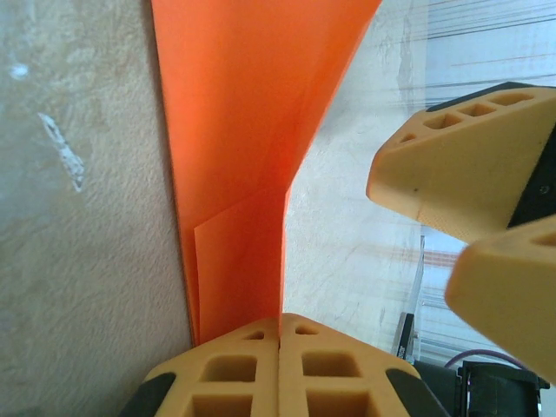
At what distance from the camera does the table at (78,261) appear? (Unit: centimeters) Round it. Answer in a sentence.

The camera is separated from the table at (78,261) by 5 centimeters.

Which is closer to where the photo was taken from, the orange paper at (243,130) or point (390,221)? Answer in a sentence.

The orange paper at (243,130) and point (390,221) differ in depth, and the closer of them is the orange paper at (243,130).

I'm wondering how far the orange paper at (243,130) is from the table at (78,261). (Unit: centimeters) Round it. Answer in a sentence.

The real-world distance between the table at (78,261) and the orange paper at (243,130) is approximately 5 centimeters.

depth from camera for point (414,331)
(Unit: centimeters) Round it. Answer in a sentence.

Point (414,331) appears at a camera distance of 49 centimeters.

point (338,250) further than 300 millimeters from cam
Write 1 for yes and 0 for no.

0

